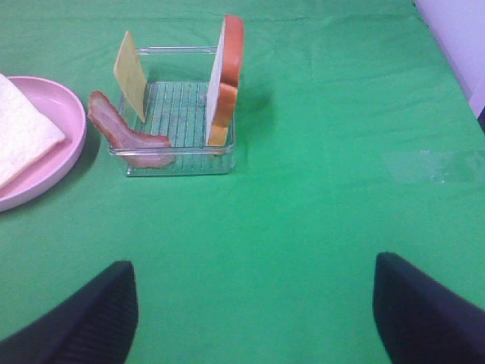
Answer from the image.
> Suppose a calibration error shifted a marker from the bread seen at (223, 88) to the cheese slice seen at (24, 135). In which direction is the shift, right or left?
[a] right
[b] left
b
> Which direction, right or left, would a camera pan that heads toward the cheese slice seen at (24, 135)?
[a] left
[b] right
a
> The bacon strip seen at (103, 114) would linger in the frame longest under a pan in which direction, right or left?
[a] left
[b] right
a
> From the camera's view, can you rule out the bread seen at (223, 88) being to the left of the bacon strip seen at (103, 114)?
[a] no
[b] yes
b
